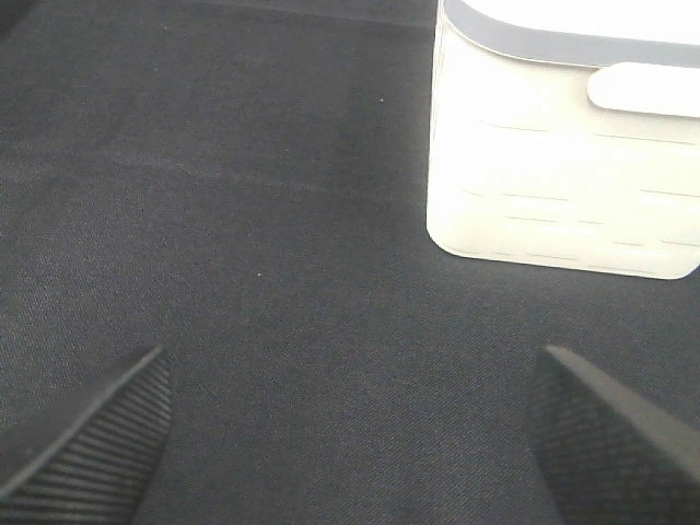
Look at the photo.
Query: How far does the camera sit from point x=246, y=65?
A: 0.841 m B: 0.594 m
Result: B: 0.594 m
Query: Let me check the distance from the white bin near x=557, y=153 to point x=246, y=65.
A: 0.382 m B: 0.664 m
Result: A: 0.382 m
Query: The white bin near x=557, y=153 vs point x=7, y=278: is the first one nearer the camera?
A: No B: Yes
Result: B: Yes
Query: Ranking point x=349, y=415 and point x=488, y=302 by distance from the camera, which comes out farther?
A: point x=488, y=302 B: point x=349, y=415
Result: A: point x=488, y=302
